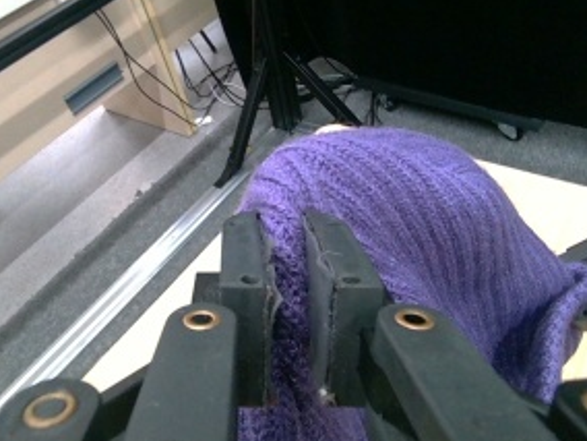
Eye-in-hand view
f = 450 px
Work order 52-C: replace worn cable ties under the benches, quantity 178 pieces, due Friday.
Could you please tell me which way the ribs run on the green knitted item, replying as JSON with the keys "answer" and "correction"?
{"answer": null, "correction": "The knitted item is purple, not green."}
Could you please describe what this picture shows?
A robot gripper's dark jaws are closed around part of a purple knitted item above a pale surface, with cables, a black stand and grey flooring in the background.
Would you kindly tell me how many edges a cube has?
12 edges
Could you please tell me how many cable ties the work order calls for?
178 pieces
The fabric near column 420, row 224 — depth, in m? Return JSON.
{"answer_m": 0.14}
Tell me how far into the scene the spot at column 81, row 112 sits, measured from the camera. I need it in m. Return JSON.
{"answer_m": 1.28}
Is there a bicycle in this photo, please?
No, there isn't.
